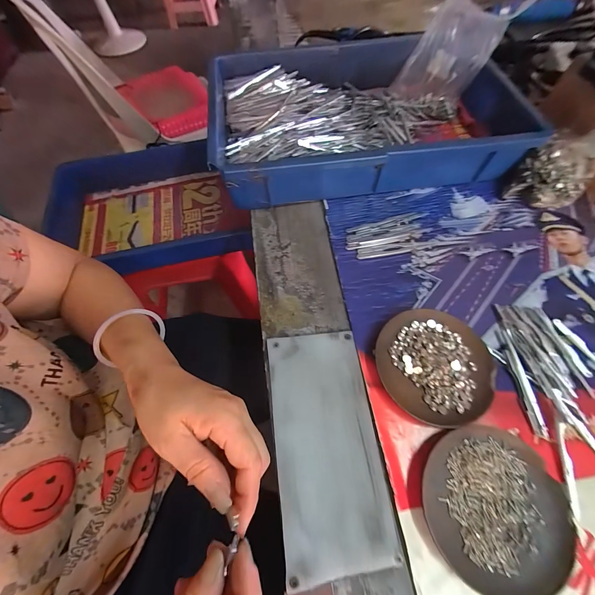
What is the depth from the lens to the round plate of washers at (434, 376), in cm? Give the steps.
Edges: (375, 367), (494, 367)
Physical size across the line of sight ≈ 12.3 cm
Size in pixels = 494 - 375 = 119 px
Focal length ≈ 270 px
Depth = focal length · physical size / size in pixels = 270 · 12.3 / 119 = 27.9 cm
